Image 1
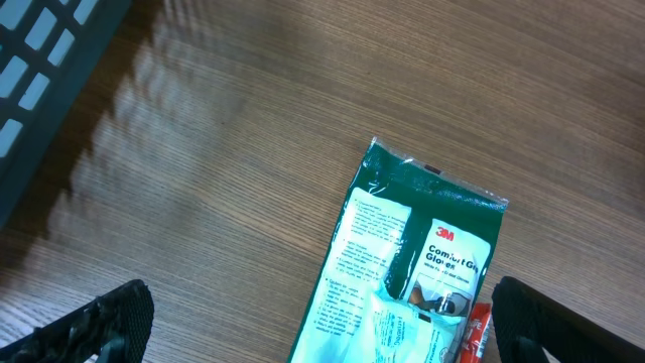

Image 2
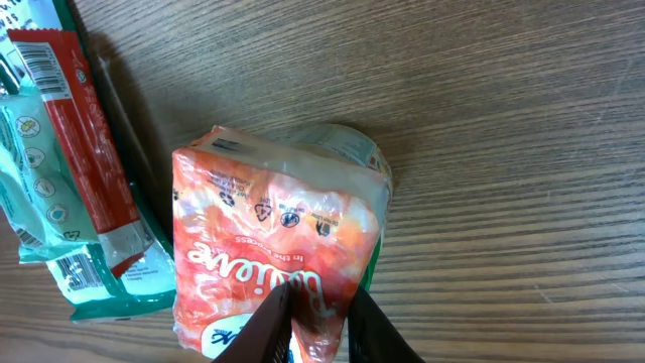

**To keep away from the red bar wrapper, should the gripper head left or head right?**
Right.

